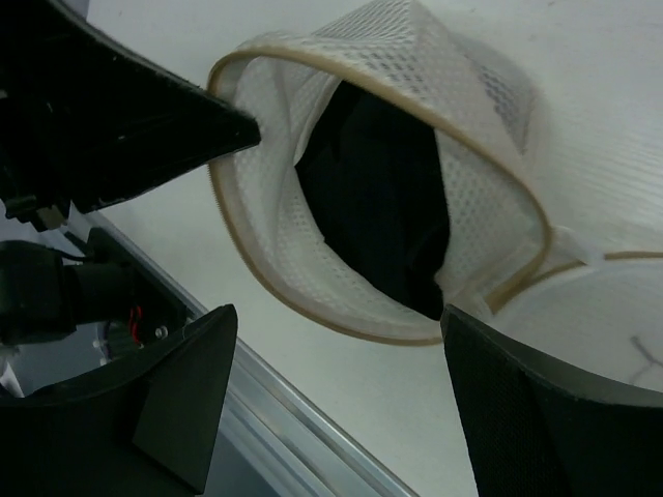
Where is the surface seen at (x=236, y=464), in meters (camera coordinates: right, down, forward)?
(-0.096, 0.194, 0.375)

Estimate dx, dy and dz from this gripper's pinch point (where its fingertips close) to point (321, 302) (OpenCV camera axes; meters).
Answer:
(-0.009, 0.010, 0.089)

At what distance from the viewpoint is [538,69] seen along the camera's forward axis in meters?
0.225

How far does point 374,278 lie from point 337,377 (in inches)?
4.72

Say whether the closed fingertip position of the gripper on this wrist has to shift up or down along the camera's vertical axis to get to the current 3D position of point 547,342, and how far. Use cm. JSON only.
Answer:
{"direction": "down", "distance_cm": 3.1}

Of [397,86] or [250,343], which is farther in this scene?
[250,343]

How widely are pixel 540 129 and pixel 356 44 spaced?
0.130 meters

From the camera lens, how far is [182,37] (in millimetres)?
402

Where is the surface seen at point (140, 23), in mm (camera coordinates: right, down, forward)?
(-220, -255, 443)

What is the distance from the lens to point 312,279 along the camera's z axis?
9.33 inches

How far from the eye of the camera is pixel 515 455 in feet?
0.279

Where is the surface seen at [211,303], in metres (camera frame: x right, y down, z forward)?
(-0.123, 0.047, 0.391)

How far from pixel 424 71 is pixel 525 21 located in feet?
0.415

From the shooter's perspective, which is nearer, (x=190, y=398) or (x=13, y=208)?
(x=190, y=398)

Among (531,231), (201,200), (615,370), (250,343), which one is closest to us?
(531,231)

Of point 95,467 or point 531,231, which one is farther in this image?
point 531,231

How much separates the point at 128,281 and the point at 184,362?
38.5 centimetres

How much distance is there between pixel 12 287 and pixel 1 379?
47.5 cm

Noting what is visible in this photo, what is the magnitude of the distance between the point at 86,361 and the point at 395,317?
0.494 meters

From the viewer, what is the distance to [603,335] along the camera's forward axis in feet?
0.695

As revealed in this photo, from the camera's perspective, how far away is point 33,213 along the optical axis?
14.3cm

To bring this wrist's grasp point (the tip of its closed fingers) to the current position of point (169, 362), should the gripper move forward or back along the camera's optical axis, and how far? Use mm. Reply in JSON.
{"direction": "back", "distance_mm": 59}

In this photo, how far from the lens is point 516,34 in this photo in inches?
9.10

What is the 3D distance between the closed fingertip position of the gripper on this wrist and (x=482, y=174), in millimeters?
80

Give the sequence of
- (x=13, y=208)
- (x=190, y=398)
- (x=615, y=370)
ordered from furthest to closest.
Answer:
(x=615, y=370)
(x=13, y=208)
(x=190, y=398)

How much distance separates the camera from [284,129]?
0.696 ft

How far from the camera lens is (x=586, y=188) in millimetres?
214
